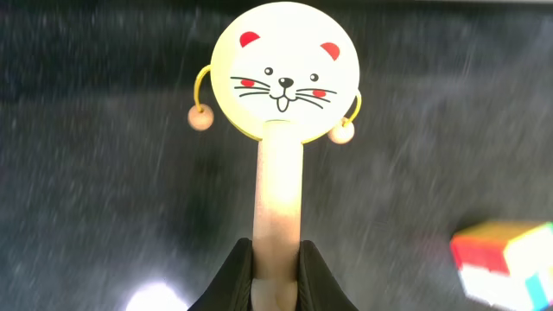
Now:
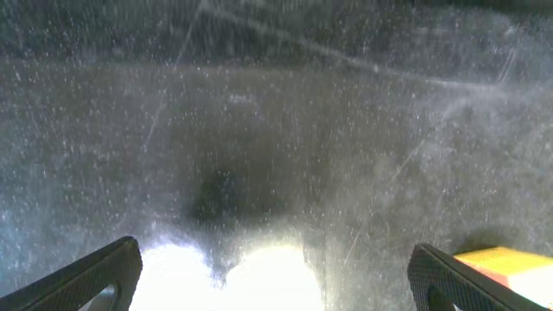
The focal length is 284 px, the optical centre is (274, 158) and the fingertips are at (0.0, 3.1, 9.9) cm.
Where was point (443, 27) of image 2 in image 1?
[410, 34]
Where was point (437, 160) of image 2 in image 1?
[424, 153]
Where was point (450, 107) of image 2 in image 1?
[427, 104]
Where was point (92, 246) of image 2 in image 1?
[112, 287]
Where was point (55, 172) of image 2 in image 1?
[67, 216]
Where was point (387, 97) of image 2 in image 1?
[372, 103]
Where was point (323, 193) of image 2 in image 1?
[329, 199]
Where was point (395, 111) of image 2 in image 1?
[380, 116]
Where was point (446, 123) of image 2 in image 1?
[426, 119]
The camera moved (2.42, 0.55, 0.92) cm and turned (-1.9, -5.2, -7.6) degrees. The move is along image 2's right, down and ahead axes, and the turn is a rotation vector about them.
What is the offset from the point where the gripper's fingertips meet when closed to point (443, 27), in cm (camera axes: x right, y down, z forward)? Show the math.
Match in image 1: (410, 34)
Lens distortion: small
Without the rotation = (410, 34) rotated by (1.9, 5.2, 7.6) degrees = (463, 38)
Parallax in x = 463 − 443 = 20 px
Pixels from centre = 463 − 274 = 189 px
Depth = (focal length × move right − pixels from centre × move ahead) ÷ parallax = (284 × 2.42 − 189 × 0.92) ÷ 20 = (687.28 − 173.88) ÷ 20 = 513.4 ÷ 20 = 25.7 cm
Right of the camera ≈ 15.5 cm
Down from the camera ≈ -12.0 cm
Offset = (right, down, depth) − fingertips = (15.5, -12.0, 25.7) − (0.0, 3.1, 9.9) = (15.5, -15.1, 15.8) cm
Would closing now pinch that exact spot? no
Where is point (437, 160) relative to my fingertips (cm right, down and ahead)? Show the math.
Match in image 1: (424, 153)
Lens distortion: small
Without the rotation = (424, 153) rotated by (1.9, 5.2, 7.6) degrees = (459, 166)
Parallax in x = 459 − 437 = 22 px
Pixels from centre = 459 − 274 = 185 px
Depth = (focal length × move right − pixels from centre × move ahead) ÷ parallax = (284 × 2.42 − 185 × 0.92) ÷ 22 = (687.28 − 170.2) ÷ 22 = 517.08 ÷ 22 = 23.5 cm
Right of the camera = (x − centre x) × depth ÷ focal length = (437 − 274) × 23.5 ÷ 284 = 13.5 cm
Down from the camera = (y − centre y) × depth ÷ focal length = (160 − 158) × 23.5 ÷ 284 = 0.2 cm
Offset = (right, down, depth) − fingertips = (13.5, 0.2, 23.5) − (0.0, 3.1, 9.9) = (13.5, -2.9, 13.6) cm
Would closing now pinch that exact spot? no
